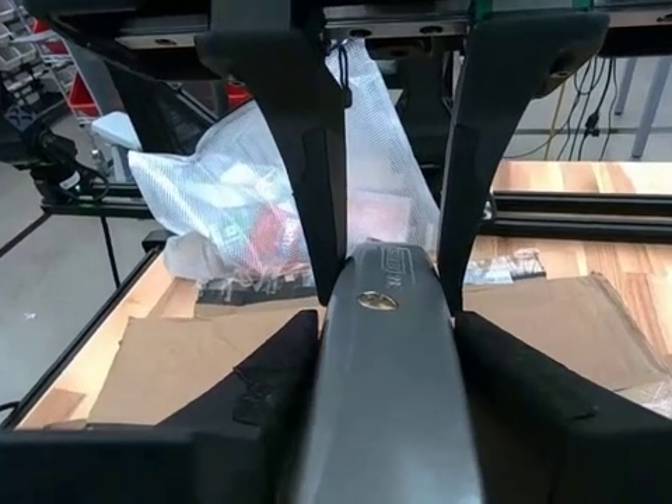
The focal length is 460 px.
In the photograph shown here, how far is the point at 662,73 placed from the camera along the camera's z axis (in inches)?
75.98

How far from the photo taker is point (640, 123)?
2.068m

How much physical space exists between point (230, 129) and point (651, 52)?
1.464 ft

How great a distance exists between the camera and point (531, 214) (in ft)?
1.860

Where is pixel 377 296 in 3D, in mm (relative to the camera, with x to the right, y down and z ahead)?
(9, 10, 101)

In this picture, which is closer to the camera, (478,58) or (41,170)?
(478,58)

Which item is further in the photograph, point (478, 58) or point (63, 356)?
point (63, 356)

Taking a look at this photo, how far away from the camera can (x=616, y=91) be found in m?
2.437

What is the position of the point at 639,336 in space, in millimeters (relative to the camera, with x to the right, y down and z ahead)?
(197, 55, 292)

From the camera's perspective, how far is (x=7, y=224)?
2.446m

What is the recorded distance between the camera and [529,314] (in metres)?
0.324

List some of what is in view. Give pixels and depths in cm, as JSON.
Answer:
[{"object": "handle screw", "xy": [377, 300], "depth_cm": 10.0}]

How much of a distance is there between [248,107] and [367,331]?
458 mm

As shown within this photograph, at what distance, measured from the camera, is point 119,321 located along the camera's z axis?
0.541 meters

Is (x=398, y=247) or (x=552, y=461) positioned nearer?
(x=552, y=461)

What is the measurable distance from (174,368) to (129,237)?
202.0 centimetres

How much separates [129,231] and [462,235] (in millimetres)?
2315

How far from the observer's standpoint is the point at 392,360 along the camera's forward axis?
0.080 meters
